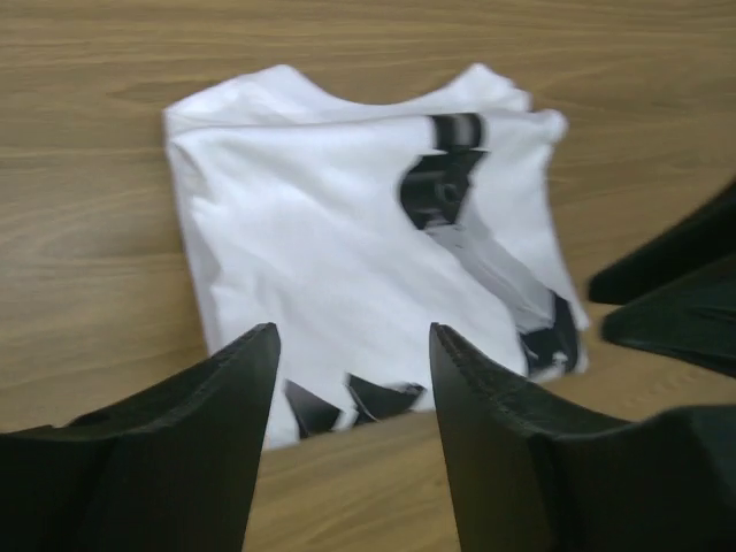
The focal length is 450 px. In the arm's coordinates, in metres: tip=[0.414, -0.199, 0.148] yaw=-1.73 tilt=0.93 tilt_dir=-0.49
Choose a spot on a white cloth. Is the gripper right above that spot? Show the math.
White cloth: pixel (303, 240)
Where the gripper would land: (285, 308)
Offset right in the picture ≈ 0.012 m
Offset up in the picture ≈ 0.036 m
Picture right, in the arm's axes = (cos(yaw), sin(yaw)) = (cos(-1.73), sin(-1.73)) = (-0.159, -0.987)
Picture up, in the arm's axes = (-sin(yaw), cos(yaw)) = (0.987, -0.159)
Move = offset right × picture right + offset up × picture up = 0.012 × (-0.159, -0.987) + 0.036 × (0.987, -0.159) = (0.034, -0.018) m
Target = tip + move = (0.414, -0.199) + (0.034, -0.018) = (0.448, -0.217) m
Length of the move = √(0.034² + (-0.018)²) = 0.038 m
Lined up (within 0.02 m)? 0.038 ≥ 0.02, so no
